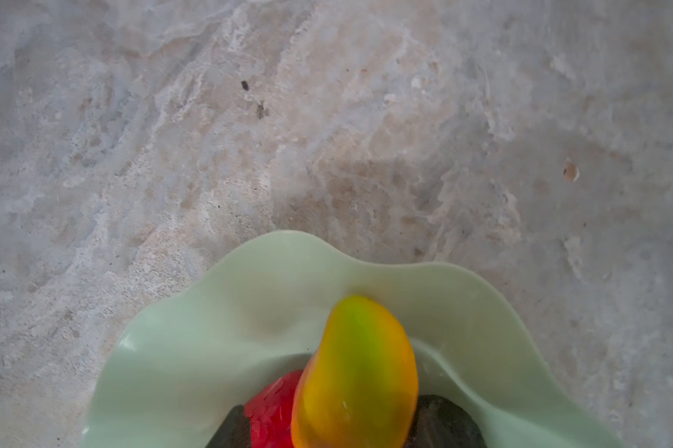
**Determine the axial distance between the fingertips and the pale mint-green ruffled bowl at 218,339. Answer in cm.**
5.3 cm

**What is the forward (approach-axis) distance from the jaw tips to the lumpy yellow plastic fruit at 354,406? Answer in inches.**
0.3 in

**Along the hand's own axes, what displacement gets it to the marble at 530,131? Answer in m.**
0.099 m to the right, 0.073 m up, 0.102 m forward

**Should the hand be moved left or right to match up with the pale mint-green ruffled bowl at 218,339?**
left

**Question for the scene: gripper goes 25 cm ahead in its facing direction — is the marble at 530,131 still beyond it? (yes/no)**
no

